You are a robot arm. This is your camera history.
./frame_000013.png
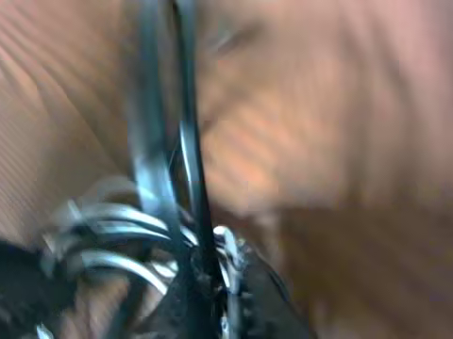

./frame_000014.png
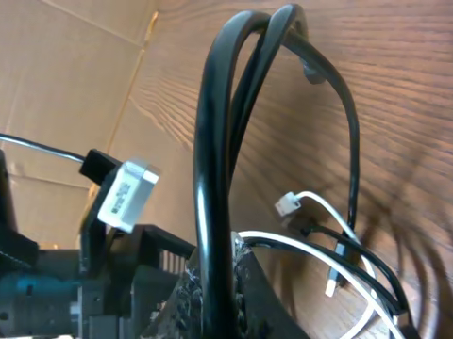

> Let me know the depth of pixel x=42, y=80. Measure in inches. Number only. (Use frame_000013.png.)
8.2
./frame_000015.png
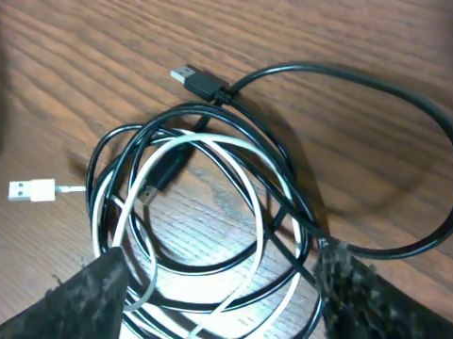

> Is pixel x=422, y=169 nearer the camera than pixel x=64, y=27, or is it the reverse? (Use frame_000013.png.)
pixel x=422, y=169
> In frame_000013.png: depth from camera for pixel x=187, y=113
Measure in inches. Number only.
6.3
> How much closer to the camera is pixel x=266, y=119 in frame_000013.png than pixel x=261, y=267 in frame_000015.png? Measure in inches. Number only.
1.3
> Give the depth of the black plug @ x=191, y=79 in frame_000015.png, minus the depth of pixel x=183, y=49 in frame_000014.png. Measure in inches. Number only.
-13.0
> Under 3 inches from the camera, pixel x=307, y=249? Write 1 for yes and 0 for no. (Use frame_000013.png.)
0
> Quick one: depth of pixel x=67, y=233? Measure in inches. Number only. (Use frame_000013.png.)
6.6
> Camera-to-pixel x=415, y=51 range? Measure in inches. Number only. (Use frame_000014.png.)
7.8
